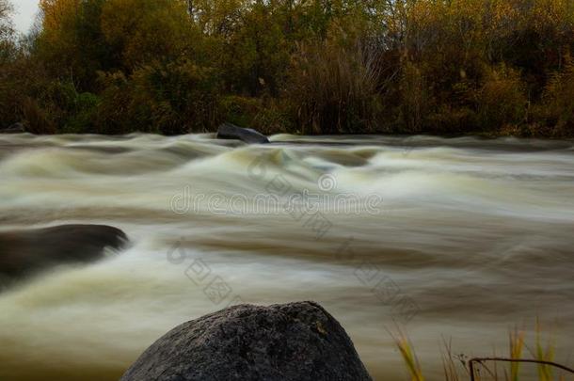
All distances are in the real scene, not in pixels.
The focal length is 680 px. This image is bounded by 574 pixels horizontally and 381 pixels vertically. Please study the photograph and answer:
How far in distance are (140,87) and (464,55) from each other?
26.2ft

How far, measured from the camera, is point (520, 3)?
21688 millimetres

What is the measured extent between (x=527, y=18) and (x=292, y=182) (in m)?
13.8

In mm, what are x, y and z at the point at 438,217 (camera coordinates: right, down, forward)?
(1418, 255, 6312)

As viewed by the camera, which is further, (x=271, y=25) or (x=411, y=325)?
(x=271, y=25)

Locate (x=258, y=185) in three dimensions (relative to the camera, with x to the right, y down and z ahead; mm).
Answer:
(-350, -57, 8250)

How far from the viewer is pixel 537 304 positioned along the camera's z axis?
143 inches

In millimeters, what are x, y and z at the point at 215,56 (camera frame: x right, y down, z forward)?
(-2268, -4266, 21594)

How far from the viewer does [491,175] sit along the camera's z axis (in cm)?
904

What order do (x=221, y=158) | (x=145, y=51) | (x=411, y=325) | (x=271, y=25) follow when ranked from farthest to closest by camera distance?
(x=271, y=25)
(x=145, y=51)
(x=221, y=158)
(x=411, y=325)

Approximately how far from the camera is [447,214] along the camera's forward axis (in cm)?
648

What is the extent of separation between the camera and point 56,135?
44.9ft

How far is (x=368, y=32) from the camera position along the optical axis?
60.7 feet

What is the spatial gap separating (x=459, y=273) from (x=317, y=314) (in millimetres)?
2740

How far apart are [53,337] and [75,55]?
1058 inches

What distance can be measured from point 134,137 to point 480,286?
11.1m

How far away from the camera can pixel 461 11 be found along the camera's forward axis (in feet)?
66.2

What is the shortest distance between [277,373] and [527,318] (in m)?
2.24

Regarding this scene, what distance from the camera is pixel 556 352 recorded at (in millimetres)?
2898

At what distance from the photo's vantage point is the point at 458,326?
3268 millimetres

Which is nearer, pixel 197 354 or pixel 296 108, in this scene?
pixel 197 354

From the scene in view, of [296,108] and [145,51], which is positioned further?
[145,51]

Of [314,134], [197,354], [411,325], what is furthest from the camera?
[314,134]
